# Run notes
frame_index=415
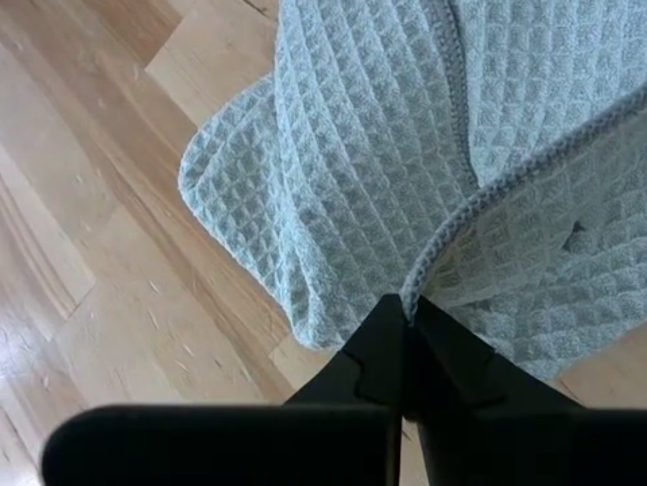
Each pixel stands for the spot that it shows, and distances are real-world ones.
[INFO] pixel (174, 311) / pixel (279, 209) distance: 7.1 centimeters
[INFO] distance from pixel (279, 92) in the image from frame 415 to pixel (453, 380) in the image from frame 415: 12.3 centimeters
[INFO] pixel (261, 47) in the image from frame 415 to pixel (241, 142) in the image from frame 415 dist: 5.0 centimeters
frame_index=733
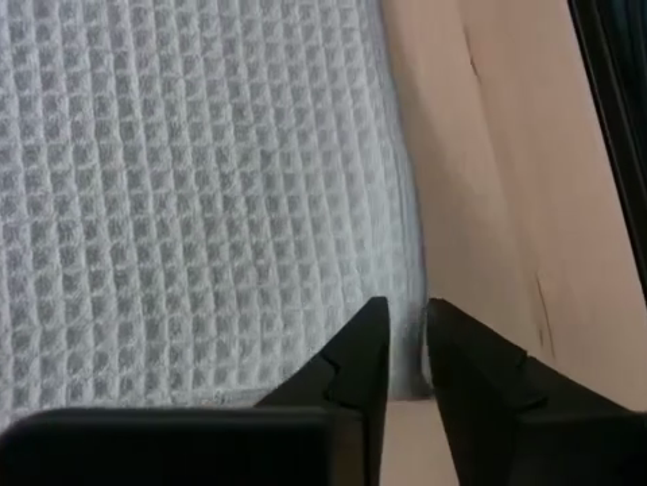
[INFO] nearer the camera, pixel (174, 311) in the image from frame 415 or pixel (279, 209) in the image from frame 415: Pixel (279, 209) in the image from frame 415
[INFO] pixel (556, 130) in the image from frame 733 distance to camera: 15.9 centimeters
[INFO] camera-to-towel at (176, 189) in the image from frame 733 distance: 13.7 centimeters
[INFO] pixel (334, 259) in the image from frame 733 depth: 14.1 centimeters
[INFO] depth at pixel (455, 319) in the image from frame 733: 8.7 centimeters
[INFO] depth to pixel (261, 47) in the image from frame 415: 19.4 centimeters
